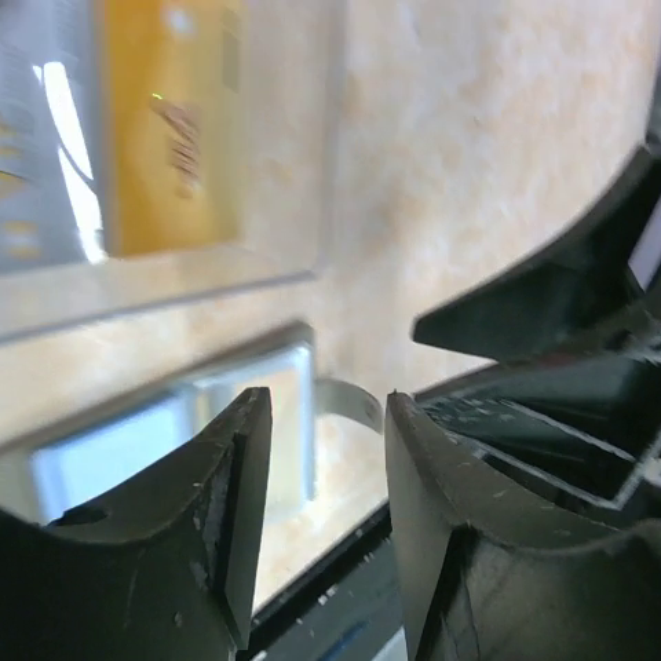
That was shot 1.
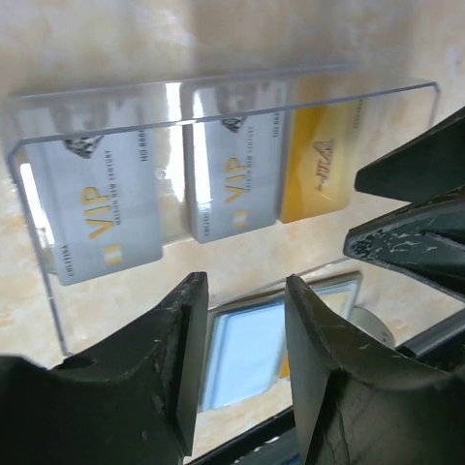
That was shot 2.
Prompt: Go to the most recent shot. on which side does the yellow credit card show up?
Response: right

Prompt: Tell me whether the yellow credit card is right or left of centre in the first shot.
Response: left

